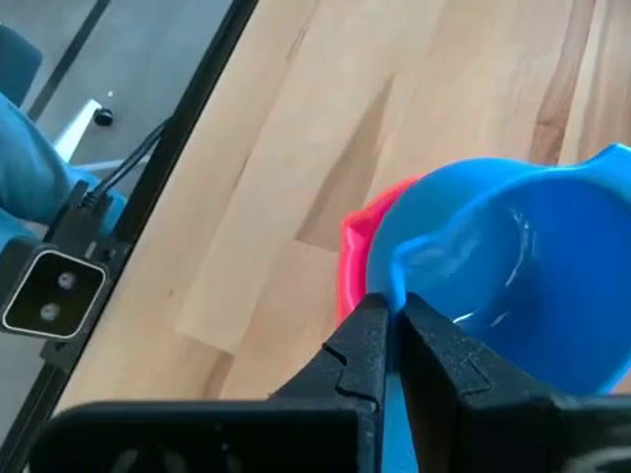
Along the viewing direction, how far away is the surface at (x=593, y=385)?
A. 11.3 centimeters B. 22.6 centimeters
A

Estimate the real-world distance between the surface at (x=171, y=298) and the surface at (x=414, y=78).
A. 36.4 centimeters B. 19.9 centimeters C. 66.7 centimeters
B

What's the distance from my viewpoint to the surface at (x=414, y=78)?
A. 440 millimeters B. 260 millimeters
B

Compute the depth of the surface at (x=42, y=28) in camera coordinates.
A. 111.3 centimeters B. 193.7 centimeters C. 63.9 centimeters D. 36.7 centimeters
B

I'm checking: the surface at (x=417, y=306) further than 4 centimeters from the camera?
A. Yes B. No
A

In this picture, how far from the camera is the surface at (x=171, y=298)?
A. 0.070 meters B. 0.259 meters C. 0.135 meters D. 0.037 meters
B

